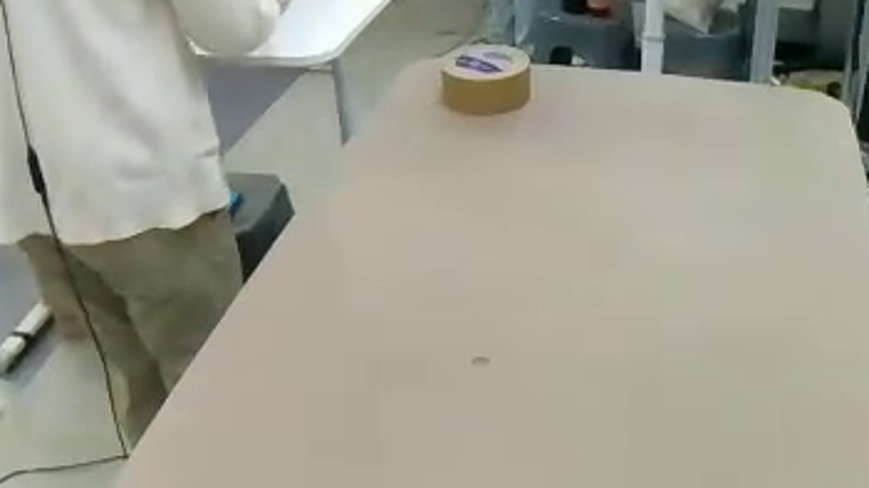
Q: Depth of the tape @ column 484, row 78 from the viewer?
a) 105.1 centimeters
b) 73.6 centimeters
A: a
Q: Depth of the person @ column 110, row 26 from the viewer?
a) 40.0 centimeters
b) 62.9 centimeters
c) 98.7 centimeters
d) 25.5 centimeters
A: c
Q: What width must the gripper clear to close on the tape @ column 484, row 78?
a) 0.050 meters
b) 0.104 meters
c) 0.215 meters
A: b
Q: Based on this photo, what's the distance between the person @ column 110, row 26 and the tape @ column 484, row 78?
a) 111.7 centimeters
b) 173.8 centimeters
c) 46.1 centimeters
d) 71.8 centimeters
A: c
